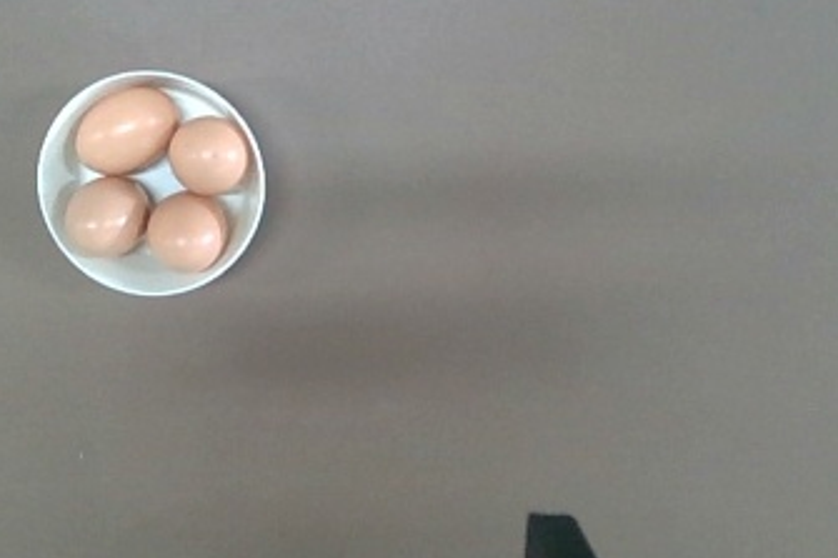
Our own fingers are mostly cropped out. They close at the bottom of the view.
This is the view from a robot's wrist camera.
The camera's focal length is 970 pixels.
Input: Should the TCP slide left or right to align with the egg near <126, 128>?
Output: left
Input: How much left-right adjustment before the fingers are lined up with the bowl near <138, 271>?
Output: left by 80 millimeters
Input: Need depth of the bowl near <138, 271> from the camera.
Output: 522 millimeters
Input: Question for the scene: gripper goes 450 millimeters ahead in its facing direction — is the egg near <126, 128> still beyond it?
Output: no
